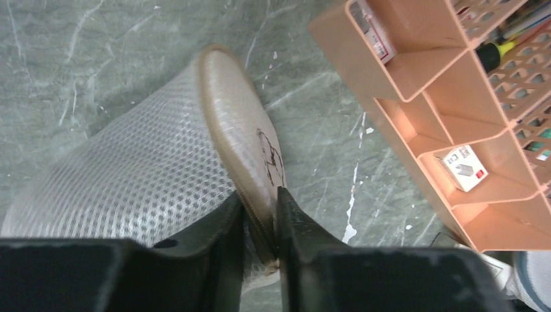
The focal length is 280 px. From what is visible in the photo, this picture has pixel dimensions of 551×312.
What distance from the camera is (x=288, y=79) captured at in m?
0.272

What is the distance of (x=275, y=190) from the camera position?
0.463 ft

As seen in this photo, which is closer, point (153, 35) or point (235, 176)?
point (235, 176)

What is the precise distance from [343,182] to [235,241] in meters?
0.246

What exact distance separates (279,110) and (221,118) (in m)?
0.148

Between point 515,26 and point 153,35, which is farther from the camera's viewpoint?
point 515,26

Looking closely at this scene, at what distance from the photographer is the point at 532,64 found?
0.864 feet

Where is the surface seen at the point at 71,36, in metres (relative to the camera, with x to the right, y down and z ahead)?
(-0.168, -0.101, 0.229)

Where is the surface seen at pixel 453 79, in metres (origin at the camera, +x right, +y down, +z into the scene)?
(0.155, -0.068, 0.242)

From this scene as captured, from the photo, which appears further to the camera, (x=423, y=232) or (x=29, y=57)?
(x=423, y=232)

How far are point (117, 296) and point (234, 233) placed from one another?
0.055 metres

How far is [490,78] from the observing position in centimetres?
29.1

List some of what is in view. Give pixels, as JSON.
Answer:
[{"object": "laundry bag", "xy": [124, 182]}]

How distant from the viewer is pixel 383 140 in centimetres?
30.9

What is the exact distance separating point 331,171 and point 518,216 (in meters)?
0.227

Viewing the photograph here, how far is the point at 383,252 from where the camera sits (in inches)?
1.31

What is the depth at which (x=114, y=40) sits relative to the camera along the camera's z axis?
23.6 cm

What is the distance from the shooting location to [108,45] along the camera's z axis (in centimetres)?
23.6
